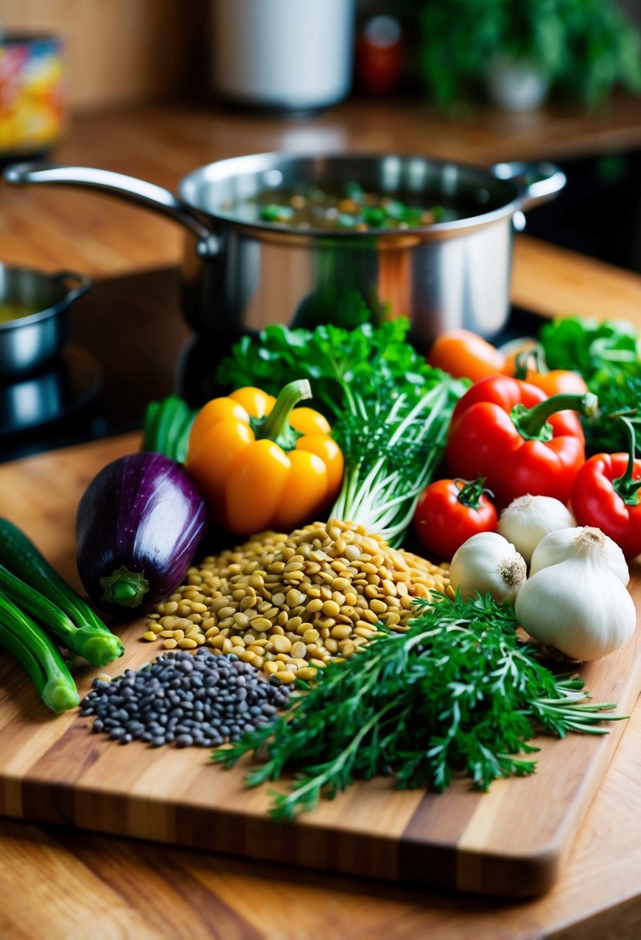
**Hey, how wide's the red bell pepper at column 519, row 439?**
3.2 inches

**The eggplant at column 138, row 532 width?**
2.8 inches

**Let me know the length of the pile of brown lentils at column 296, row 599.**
6.6 inches

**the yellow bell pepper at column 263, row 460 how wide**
3.8 inches

